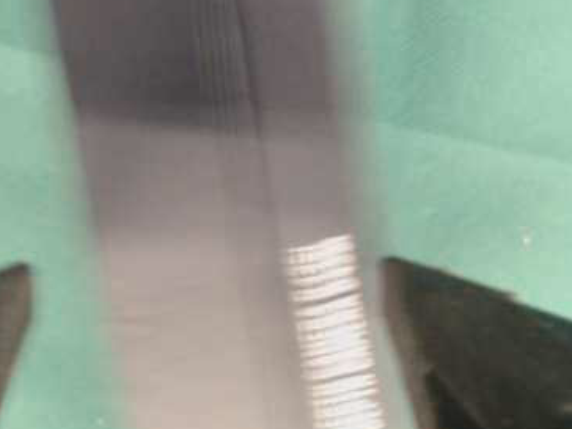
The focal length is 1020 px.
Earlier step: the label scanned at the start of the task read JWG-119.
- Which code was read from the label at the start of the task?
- JWG-119
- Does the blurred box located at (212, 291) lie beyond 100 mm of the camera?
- yes
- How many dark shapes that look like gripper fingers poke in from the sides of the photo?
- Two
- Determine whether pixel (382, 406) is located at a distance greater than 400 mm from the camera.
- no
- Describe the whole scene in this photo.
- A blurry, close-up view shows a long greyish object, possibly a box, with a bright ribbed patch of glare on its lower right part. It runs from the top to the bottom of the photo over a green surface. Dark shapes, likely gripper fingers, show at the left and right edges.
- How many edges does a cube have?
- 12 edges
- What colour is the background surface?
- Mint green
